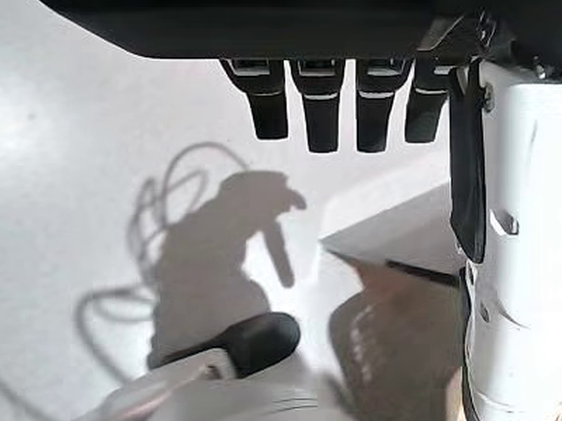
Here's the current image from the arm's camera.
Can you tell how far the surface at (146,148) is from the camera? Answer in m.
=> 0.60 metres
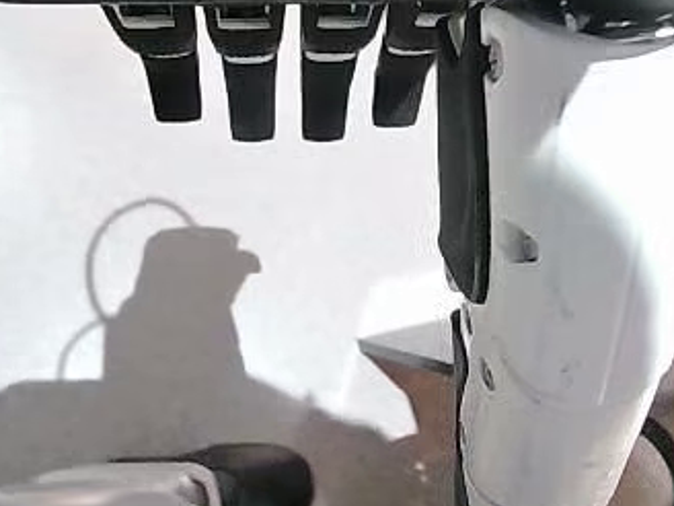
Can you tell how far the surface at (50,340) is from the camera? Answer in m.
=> 0.53 metres
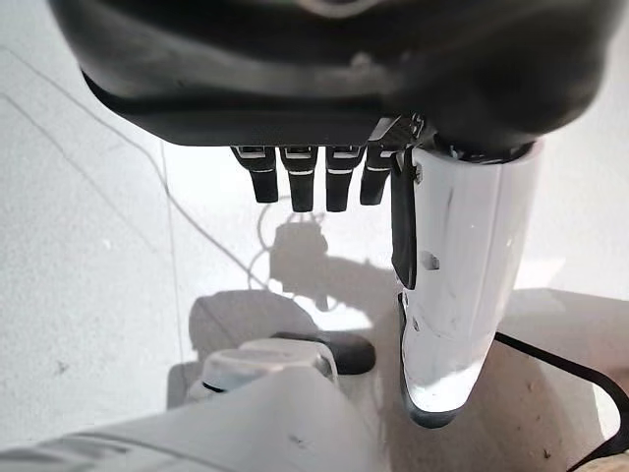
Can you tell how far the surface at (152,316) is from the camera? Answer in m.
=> 0.50 metres
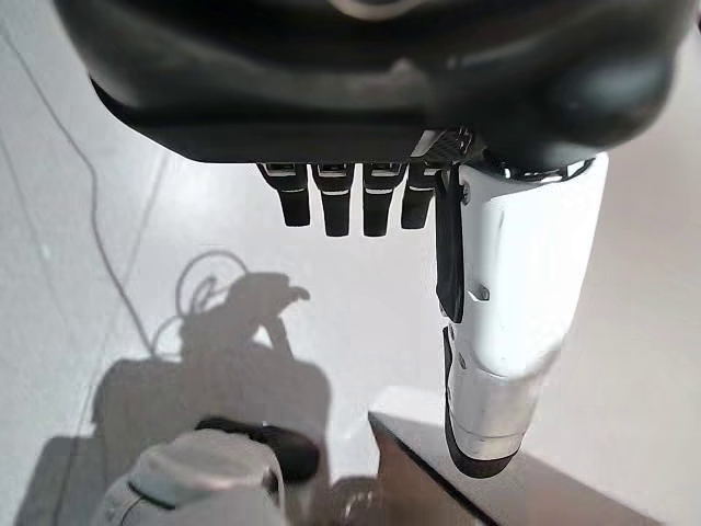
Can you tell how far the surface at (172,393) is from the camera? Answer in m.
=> 0.47 metres
